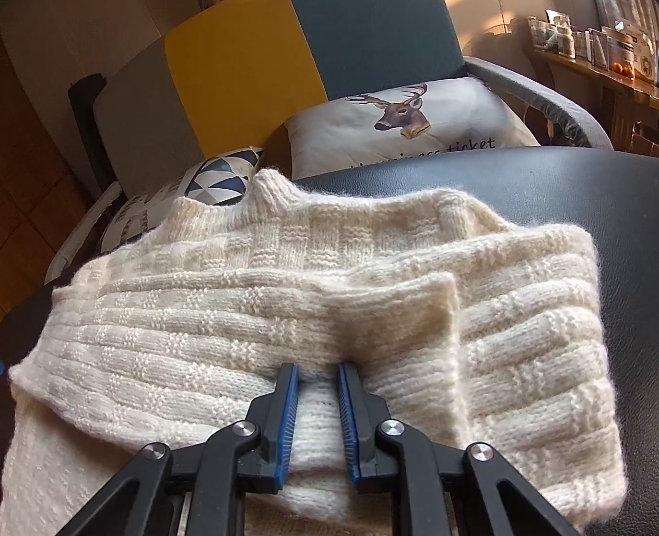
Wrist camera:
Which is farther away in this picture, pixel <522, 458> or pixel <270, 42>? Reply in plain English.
The farther one is pixel <270, 42>.

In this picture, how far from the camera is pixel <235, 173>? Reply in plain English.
63.6cm.

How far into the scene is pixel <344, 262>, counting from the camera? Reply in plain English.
Maybe 16.1cm.

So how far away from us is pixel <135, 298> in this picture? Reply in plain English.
Looks like 17.6cm.

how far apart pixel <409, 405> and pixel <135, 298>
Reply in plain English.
That's roughly 18.7cm.

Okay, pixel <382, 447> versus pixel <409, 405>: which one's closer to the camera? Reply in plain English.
Going with pixel <382, 447>.

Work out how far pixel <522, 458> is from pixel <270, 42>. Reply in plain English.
It comes to 83.7cm.

